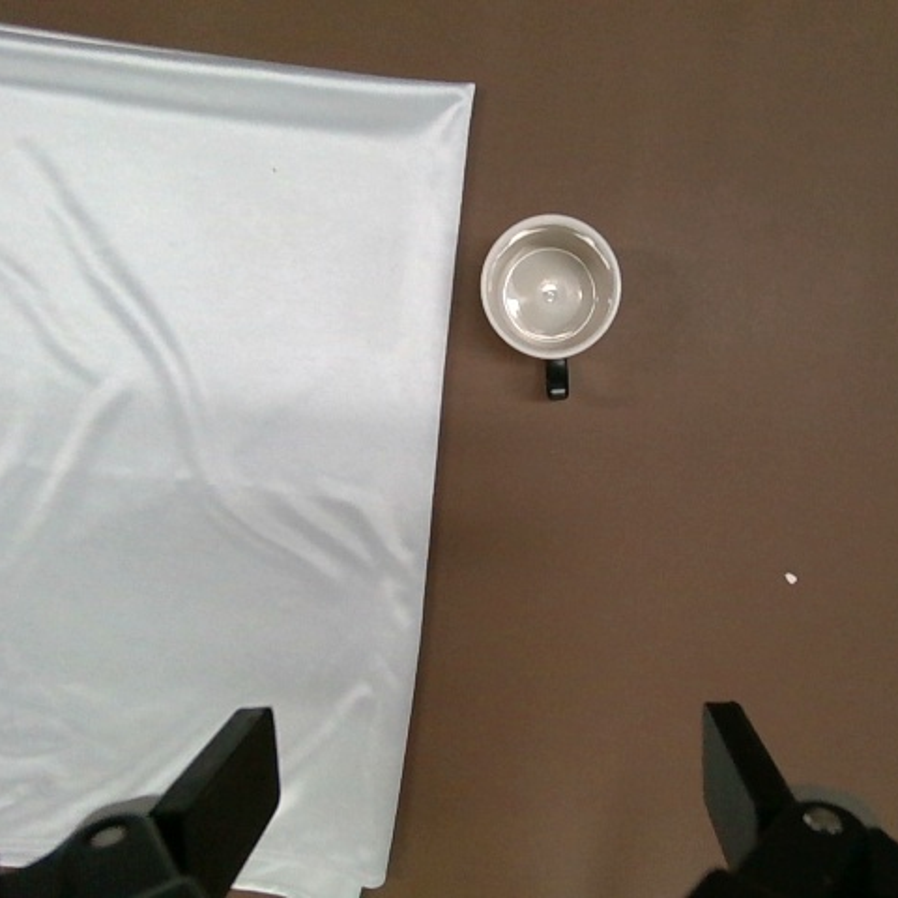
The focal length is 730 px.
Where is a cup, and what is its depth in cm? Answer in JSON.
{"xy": [549, 272], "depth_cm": 56.4}
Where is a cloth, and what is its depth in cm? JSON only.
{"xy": [195, 251], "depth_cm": 56.8}
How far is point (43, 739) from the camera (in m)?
0.630
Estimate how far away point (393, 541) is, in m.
0.599
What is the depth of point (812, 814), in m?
0.106
